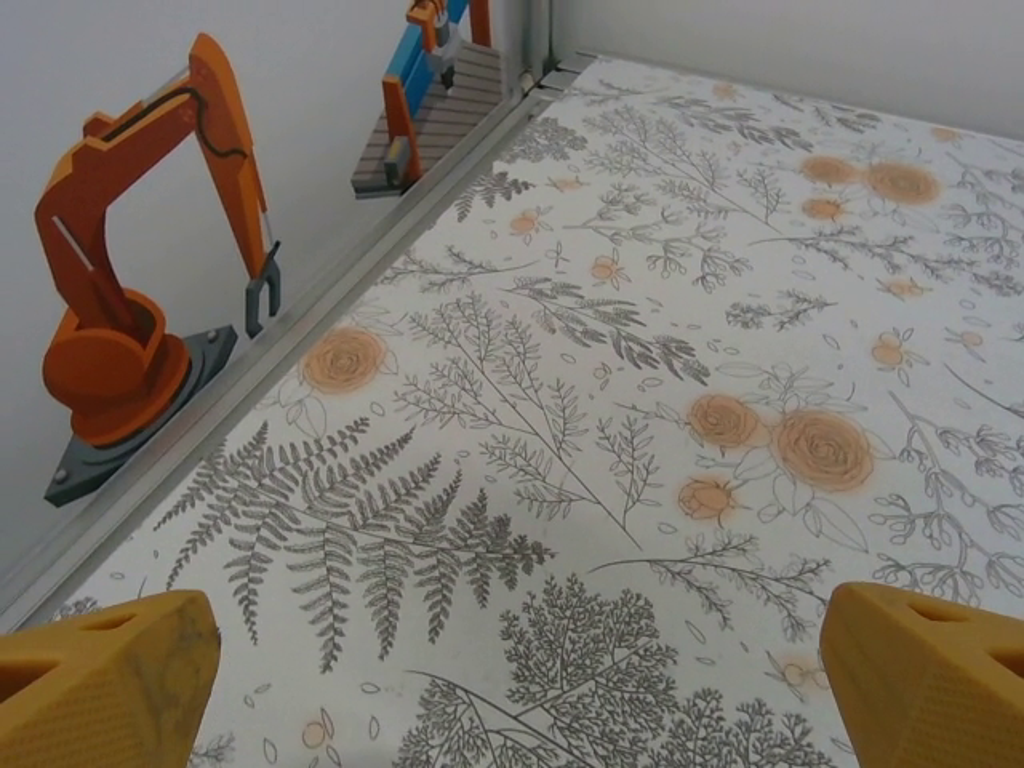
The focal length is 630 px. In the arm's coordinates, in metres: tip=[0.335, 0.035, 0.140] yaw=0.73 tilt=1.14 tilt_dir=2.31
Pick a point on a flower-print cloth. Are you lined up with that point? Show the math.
Flower-print cloth: at (640, 400)
Where the gripper would land if lowered straight down: below the picture
Offset right in the picture ≈ 0.052 m
Offset up in the picture ≈ 0.141 m
Picture right, in the arm's axes = (cos(yaw), sin(yaw)) = (cos(0.73), sin(0.73)) = (0.745, 0.667)
Picture up, in the arm's axes = (-sin(yaw), cos(yaw)) = (-0.667, 0.745)
Move = offset right × picture right + offset up × picture up = 0.052 × (0.745, 0.667) + 0.141 × (-0.667, 0.745) = (-0.055, 0.140) m
Target = tip + move = (0.335, 0.035) + (-0.055, 0.140) = (0.280, 0.175) m
Length of the move = √((-0.055)² + 0.140²) = 0.150 m
Lined up (within 0.02 m)? 0.150 ≥ 0.02, so no
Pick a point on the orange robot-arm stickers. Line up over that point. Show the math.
Orange robot-arm stickers: at (128, 304)
Where the gripper would land if lowered straight down: below the picture
Offset right in the picture ≈ -0.185 m
Offset up in the picture ≈ 0.186 m
Picture right, in the arm's axes = (cos(yaw), sin(yaw)) = (cos(0.73), sin(0.73)) = (0.745, 0.667)
Picture up, in the arm's axes = (-sin(yaw), cos(yaw)) = (-0.667, 0.745)
Move = offset right × picture right + offset up × picture up = -0.185 × (0.745, 0.667) + 0.186 × (-0.667, 0.745) = (-0.262, 0.015) m
Target = tip + move = (0.335, 0.035) + (-0.262, 0.015) = (0.073, 0.050) m
Length of the move = √((-0.262)² + 0.015²) = 0.262 m
Lined up before moving (within 0.02 m)? 0.262 ≥ 0.02, so no
